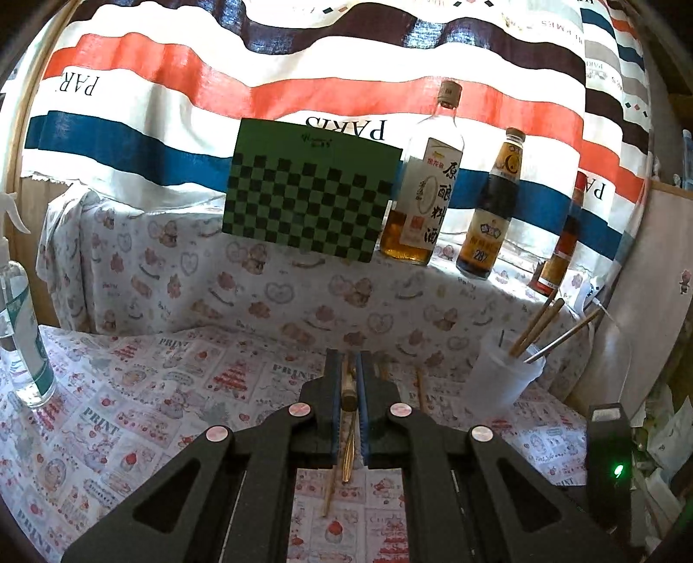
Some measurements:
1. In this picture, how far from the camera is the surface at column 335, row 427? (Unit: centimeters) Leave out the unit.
7
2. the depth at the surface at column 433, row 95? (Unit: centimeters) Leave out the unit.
28
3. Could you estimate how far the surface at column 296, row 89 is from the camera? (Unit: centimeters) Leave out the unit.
28
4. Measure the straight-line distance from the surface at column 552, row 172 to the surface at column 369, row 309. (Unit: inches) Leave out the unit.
13
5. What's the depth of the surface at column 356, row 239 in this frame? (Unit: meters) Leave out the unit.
0.28
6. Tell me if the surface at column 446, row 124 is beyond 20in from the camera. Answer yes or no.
No
